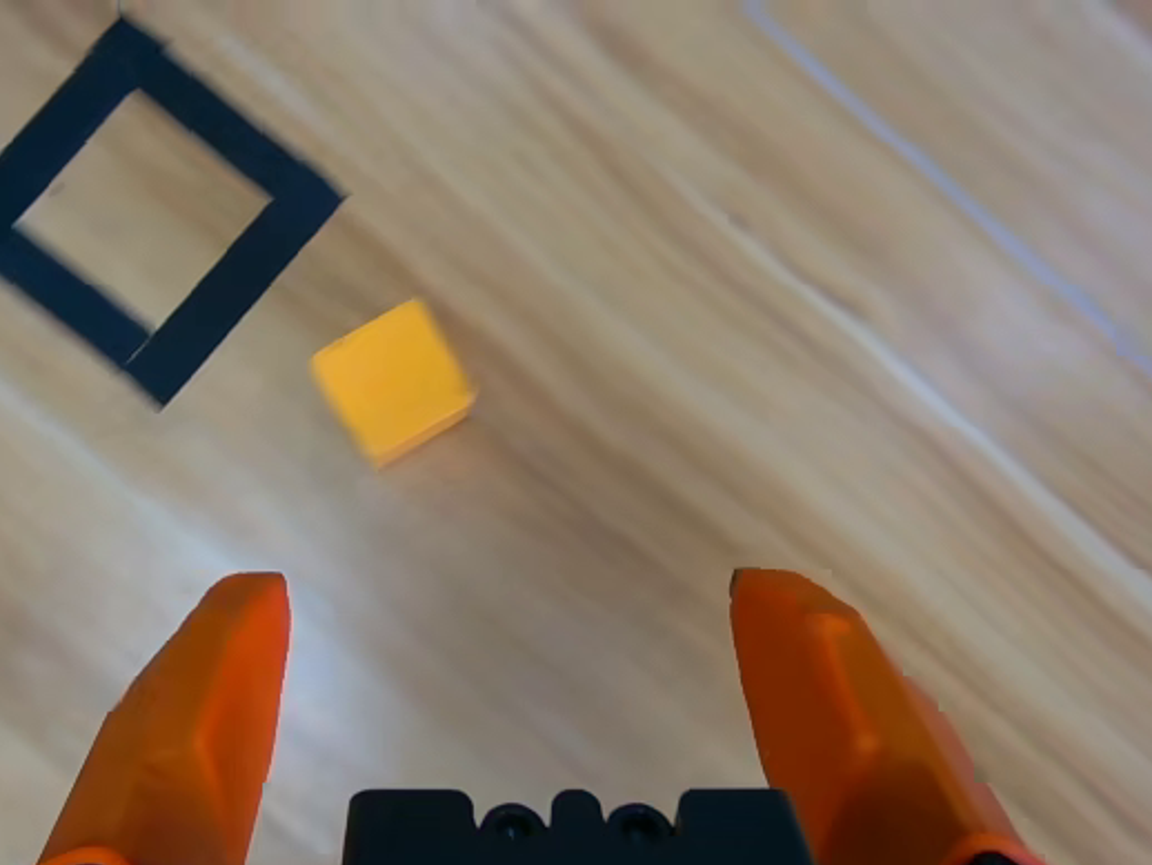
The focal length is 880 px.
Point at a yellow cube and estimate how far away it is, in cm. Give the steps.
Position in the image: (394, 381)
Endpoints: (338, 417), (450, 349)
Size in pixels = √((450 - 338)² + (417 - 349)²) = 131 px
Physical size ≈ 4.2 cm
Depth = focal length × physical size / size in pixels = 880 × 4.2 / 131 = 28.2 cm
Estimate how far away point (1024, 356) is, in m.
0.335
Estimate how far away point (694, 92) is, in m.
0.326
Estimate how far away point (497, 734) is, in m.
0.317
